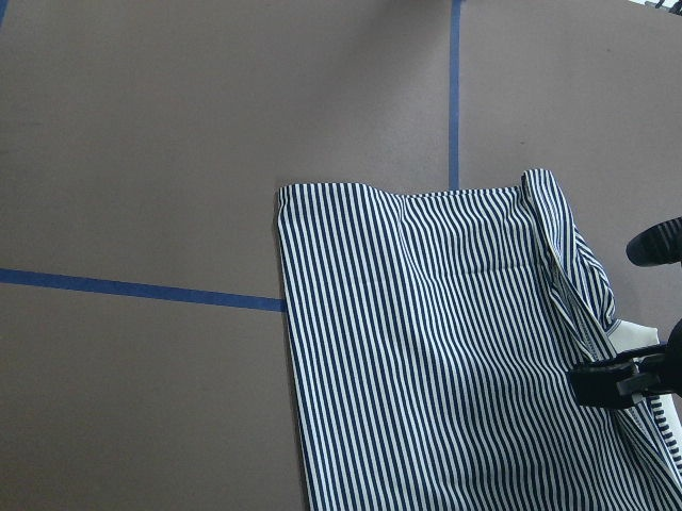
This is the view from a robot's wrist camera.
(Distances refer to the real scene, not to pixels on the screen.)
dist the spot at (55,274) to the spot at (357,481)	270 mm
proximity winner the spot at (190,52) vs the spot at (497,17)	the spot at (190,52)
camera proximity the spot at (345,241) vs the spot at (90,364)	the spot at (90,364)
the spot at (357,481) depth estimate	372 mm
